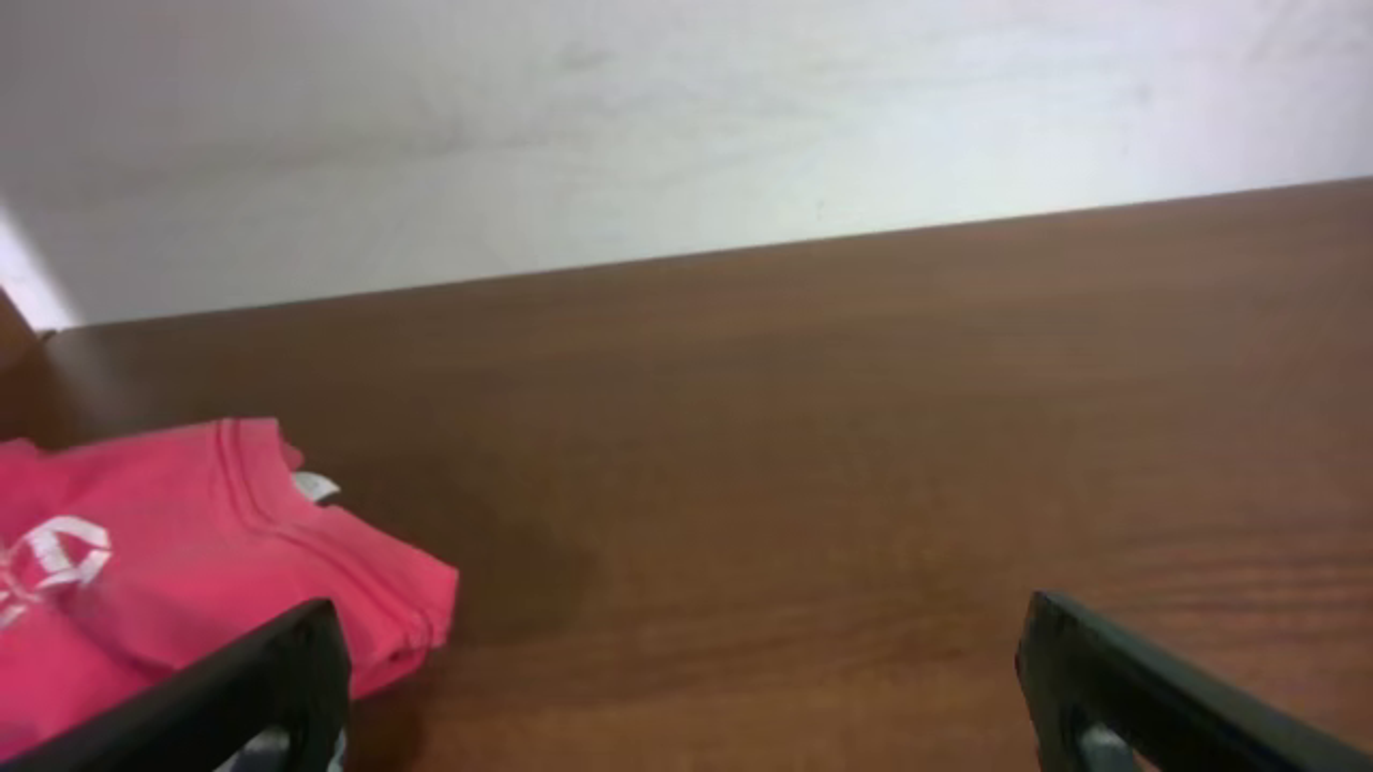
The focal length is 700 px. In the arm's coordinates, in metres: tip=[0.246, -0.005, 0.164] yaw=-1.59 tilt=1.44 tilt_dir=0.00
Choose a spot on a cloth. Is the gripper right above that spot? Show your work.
Cloth: pixel (168, 543)
Spot straight below the gripper: below the image
Error right in the image ≈ -0.208 m
Error up in the image ≈ 0.123 m
Image right, in the arm's axes = (cos(yaw), sin(yaw)) = (cos(-1.59), sin(-1.59)) = (-0.019, -1.000)
Image up, in the arm's axes = (-sin(yaw), cos(yaw)) = (1.000, -0.019)
Move = error right × image right + error up × image up = -0.208 × (-0.019, -1.000) + 0.123 × (1.000, -0.019) = (0.127, 0.206) m
New position = tip + move = (0.246, -0.005) + (0.127, 0.206) = (0.373, 0.201) m
Length of the move = √(0.127² + 0.206²) = 0.242 m
Lined up (within 0.02 m)? 0.242 ≥ 0.02, so no
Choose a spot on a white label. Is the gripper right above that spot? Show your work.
White label: pixel (316, 485)
Spot straight below the gripper: below the image
Error right in the image ≈ -0.171 m
Error up in the image ≈ 0.162 m
Image right, in the arm's axes = (cos(yaw), sin(yaw)) = (cos(-1.59), sin(-1.59)) = (-0.019, -1.000)
Image up, in the arm's axes = (-sin(yaw), cos(yaw)) = (1.000, -0.019)
Move = error right × image right + error up × image up = -0.171 × (-0.019, -1.000) + 0.162 × (1.000, -0.019) = (0.165, 0.168) m
New position = tip + move = (0.246, -0.005) + (0.165, 0.168) = (0.411, 0.163) m
Length of the move = √(0.165² + 0.168²) = 0.235 m
Lined up (within 0.02 m)? 0.235 ≥ 0.02, so no
